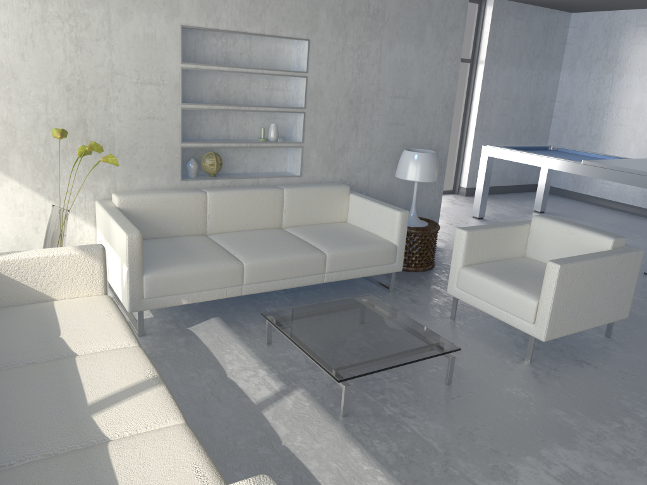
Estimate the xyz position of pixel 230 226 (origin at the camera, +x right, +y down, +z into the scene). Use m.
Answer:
(-0.63, -0.11, 3.80)

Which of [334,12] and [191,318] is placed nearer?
[191,318]

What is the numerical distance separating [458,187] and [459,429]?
220 inches

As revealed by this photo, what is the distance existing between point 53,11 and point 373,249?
235 centimetres

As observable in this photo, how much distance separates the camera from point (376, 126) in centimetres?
450

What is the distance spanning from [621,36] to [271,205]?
5.80 meters

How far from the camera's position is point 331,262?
11.7ft

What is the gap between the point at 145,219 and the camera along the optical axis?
3.48 metres

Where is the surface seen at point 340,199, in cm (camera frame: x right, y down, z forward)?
(13, -33, 422)

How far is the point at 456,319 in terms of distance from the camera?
3.59 metres

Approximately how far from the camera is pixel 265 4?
3.74m

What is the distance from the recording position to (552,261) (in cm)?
292

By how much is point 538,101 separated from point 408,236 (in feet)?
15.2

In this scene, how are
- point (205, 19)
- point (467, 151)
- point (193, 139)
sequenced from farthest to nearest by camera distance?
point (467, 151)
point (193, 139)
point (205, 19)

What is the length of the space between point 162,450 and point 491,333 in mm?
2364

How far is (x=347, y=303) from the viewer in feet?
10.6

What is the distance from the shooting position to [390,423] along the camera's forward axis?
2454 millimetres

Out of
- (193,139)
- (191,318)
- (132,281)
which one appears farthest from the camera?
(193,139)

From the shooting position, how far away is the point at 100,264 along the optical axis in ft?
8.61

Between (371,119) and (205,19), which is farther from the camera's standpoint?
(371,119)

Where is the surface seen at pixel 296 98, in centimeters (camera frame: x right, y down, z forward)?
(-21, -108, 420)

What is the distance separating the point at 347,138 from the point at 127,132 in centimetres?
167
